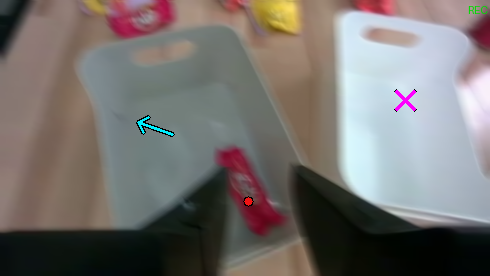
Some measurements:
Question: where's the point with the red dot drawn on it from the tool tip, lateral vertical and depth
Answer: 0.3 inches left, 3.0 inches down and 3.6 inches forward, gripper frame.

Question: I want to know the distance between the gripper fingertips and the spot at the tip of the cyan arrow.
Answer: That's about 7.8 inches.

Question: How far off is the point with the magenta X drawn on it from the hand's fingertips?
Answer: Something like 11.0 inches.

